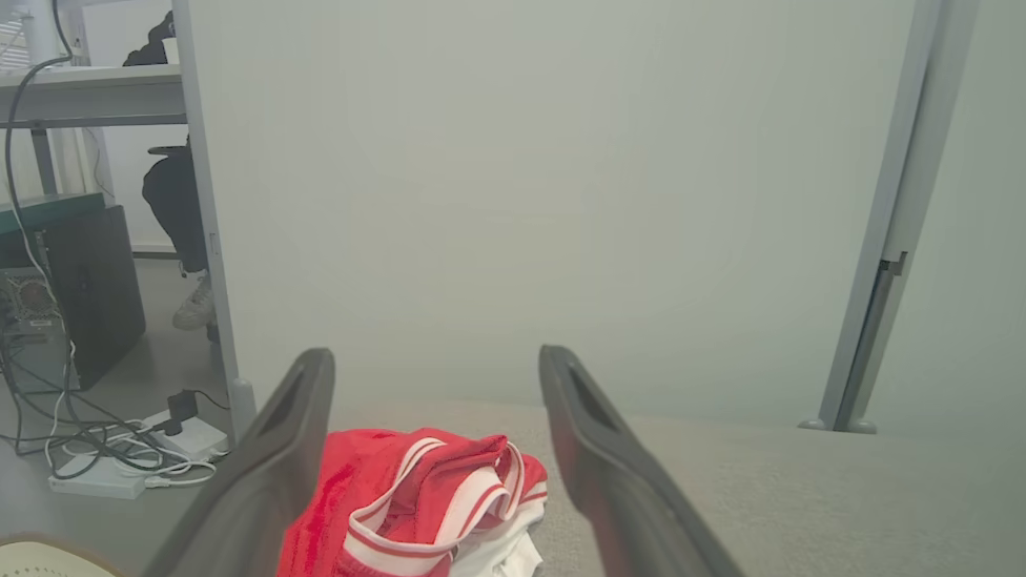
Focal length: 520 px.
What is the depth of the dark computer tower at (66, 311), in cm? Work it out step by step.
Real size: about 46.1 cm
Endpoints: (47, 225), (84, 388)
Size in the image = sqrt((84 - 47)^2 + (388 - 225)^2) = 167 px
Distance = focal length * real size / size in the image = 520 * 46.1 / 167 = 143.5 cm
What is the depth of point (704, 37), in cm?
65.1
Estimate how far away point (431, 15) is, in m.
0.694
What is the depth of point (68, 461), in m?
1.085
